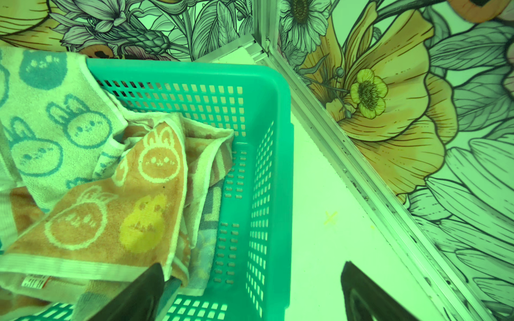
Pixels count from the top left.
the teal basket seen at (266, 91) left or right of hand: Right.
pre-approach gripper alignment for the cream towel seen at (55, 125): Left by 0.227 metres, up by 0.037 metres.
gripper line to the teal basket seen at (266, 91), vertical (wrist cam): Up by 0.071 metres.
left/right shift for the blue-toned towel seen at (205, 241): Left by 0.056 metres.
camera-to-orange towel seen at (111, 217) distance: 0.178 metres.
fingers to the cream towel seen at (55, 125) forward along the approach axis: 0.151 metres.
